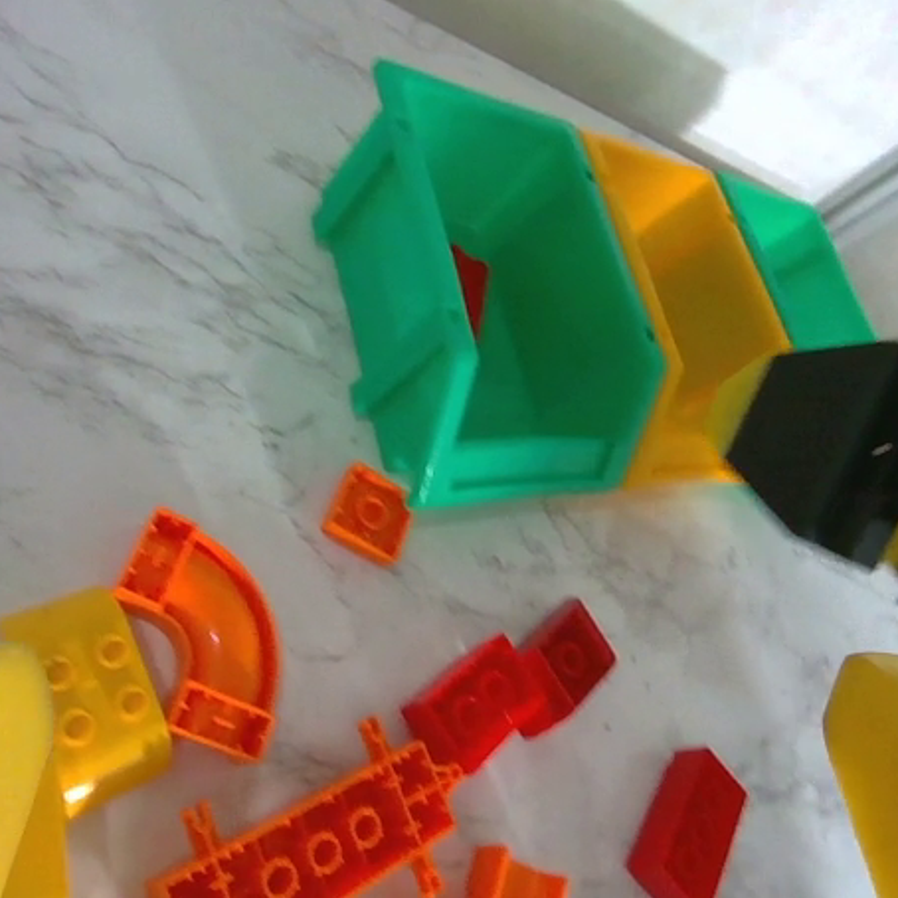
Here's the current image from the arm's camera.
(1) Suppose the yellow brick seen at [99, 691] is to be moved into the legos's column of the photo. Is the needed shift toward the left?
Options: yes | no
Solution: no
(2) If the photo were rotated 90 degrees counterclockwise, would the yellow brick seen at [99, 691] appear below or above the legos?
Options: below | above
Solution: below
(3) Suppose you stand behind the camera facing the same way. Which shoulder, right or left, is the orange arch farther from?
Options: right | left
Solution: right
